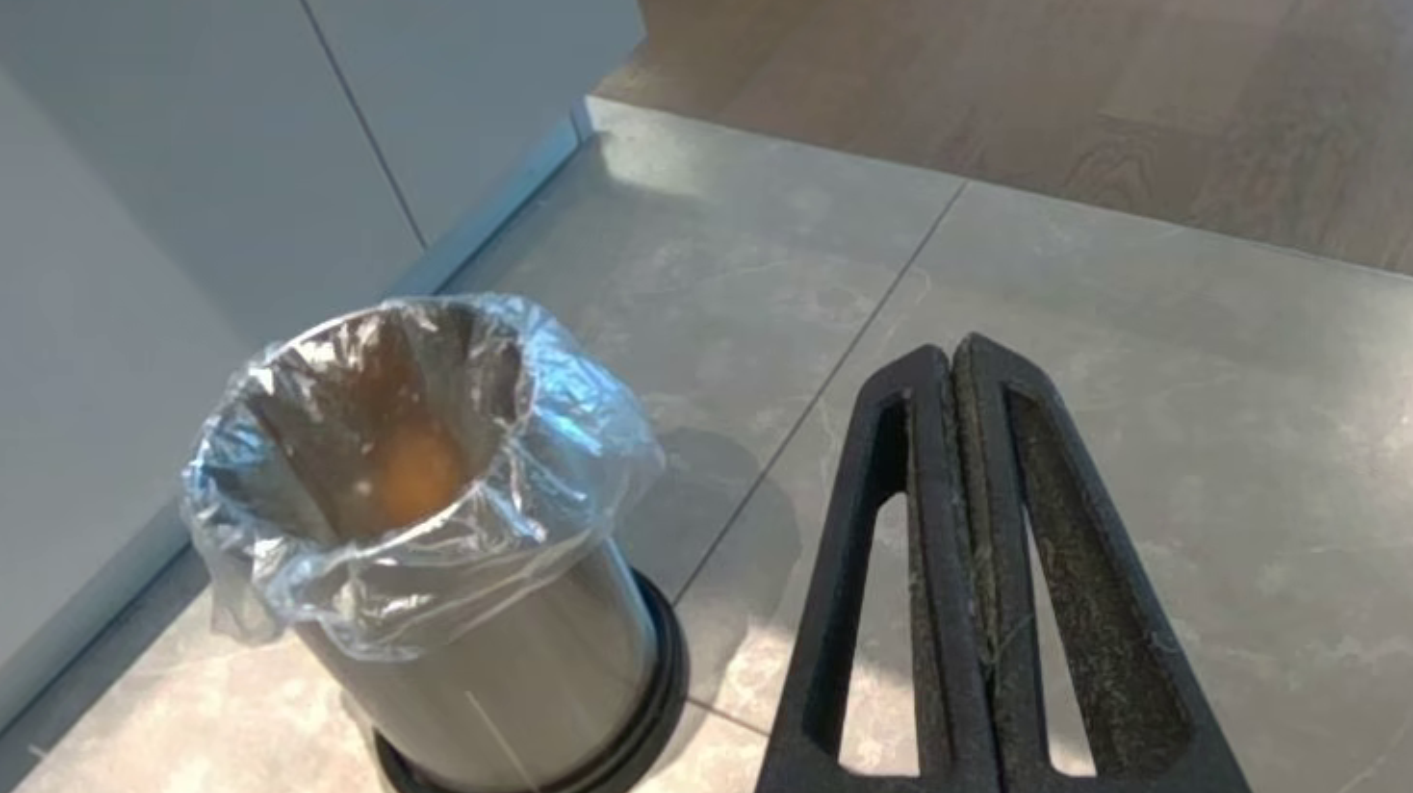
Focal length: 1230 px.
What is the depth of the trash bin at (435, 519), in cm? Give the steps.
Real size ~ 36.0 cm
Edge pixels: (260, 356), (669, 736)
Size in the image = sqrt((669 - 260)**2 + (736 - 356)**2) = 558 px
Distance from the camera = focal length * real size / size in the image = 1230 * 36.0 / 558 = 79.4 cm
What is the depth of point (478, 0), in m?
1.024
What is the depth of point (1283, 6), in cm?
131.1
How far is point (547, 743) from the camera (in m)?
0.788
